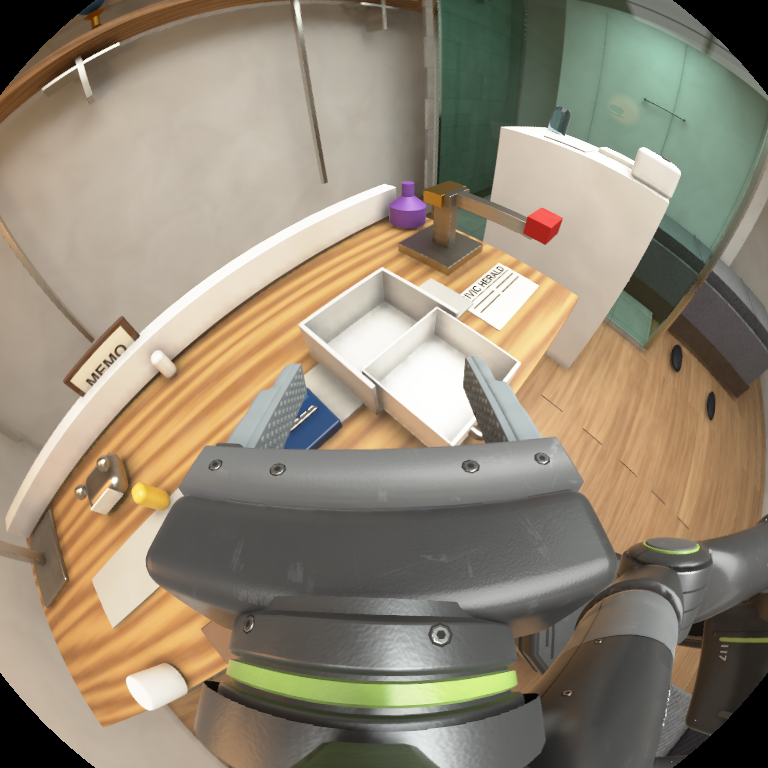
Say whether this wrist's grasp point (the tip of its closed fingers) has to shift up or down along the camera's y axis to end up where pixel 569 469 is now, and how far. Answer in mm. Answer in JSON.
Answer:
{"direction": "down", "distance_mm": 28}

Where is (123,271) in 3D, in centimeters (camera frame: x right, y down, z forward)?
(-143.4, -61.9, 104.8)

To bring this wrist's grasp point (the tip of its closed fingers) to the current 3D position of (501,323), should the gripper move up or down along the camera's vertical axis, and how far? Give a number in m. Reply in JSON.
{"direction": "up", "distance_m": 0.118}

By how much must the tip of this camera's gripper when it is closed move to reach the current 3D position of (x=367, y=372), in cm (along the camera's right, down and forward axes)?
(-2.4, -1.2, 26.4)

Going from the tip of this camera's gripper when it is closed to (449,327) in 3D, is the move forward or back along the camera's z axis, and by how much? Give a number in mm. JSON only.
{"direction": "forward", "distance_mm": 315}

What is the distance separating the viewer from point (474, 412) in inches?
5.46

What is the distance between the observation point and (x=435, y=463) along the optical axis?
7.1 cm

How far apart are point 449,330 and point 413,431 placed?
18.7 cm

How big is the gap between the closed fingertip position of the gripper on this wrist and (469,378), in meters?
0.05

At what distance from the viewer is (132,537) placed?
34.7 cm

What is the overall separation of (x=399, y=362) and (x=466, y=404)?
133 millimetres

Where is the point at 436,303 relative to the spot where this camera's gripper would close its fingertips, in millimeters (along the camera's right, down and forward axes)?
(90, -132, 310)

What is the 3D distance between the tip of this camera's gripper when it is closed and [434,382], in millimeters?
322

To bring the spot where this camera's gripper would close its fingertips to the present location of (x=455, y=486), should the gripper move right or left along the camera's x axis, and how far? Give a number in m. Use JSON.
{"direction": "right", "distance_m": 0.017}

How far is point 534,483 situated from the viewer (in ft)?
0.20

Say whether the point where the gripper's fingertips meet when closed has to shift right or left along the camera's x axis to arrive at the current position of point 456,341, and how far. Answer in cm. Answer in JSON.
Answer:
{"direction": "right", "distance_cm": 12.7}

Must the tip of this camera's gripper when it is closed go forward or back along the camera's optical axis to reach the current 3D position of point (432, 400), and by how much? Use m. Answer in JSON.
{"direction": "forward", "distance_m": 0.295}

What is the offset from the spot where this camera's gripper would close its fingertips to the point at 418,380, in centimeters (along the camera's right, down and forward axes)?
(5.8, -0.1, 31.5)

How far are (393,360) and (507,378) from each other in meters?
0.18

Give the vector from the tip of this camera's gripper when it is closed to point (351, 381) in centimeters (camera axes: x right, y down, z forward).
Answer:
(-4.9, 0.1, 27.8)
